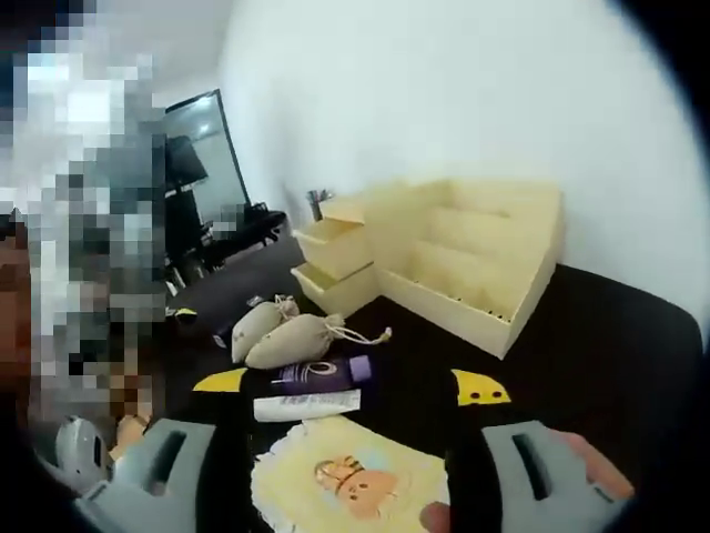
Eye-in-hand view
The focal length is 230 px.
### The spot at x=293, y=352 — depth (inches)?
9.7 inches

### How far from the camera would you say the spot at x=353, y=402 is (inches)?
7.7 inches

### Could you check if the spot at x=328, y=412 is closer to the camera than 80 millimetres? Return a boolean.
false

